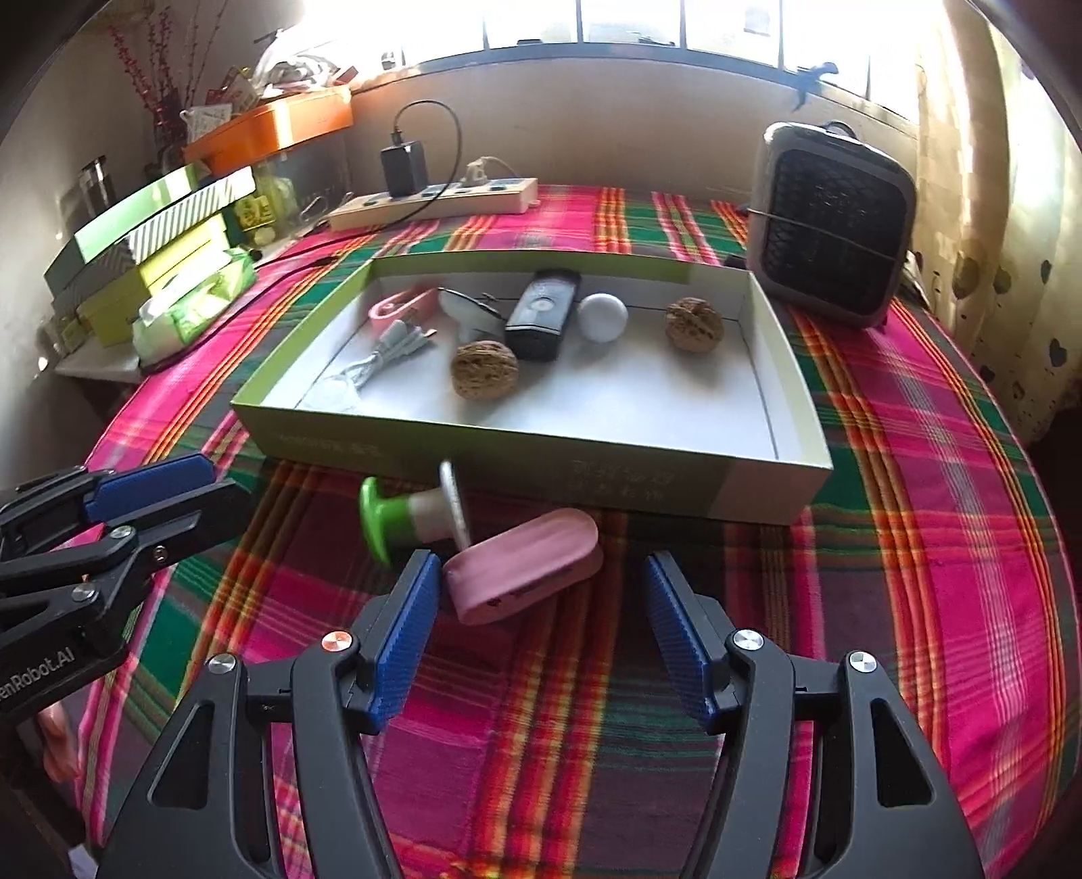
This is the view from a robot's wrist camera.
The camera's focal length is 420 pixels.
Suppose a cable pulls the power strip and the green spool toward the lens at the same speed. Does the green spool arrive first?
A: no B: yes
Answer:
B
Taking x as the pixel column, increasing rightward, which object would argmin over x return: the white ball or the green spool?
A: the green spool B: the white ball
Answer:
A
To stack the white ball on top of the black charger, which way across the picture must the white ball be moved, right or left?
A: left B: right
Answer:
A
